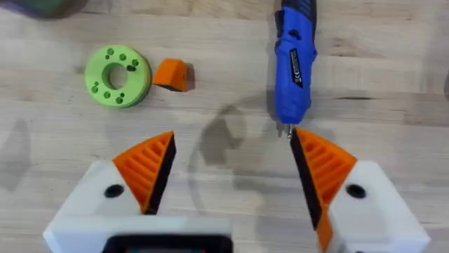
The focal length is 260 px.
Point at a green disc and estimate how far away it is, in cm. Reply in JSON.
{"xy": [114, 55], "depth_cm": 35.7}
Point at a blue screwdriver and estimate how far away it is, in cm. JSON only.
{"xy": [295, 17], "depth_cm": 32.9}
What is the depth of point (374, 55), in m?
0.36
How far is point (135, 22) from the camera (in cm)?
37.5
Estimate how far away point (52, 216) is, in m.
0.39
